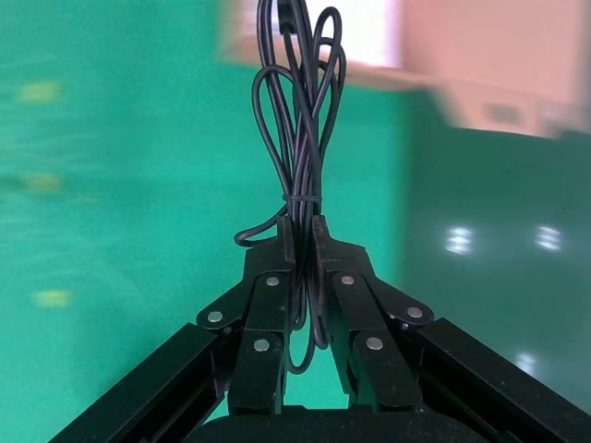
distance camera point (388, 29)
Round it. 36 cm
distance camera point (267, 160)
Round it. 34 cm
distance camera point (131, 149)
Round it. 28 cm
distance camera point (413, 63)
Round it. 38 cm
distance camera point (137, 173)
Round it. 29 cm
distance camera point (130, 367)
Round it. 30 cm
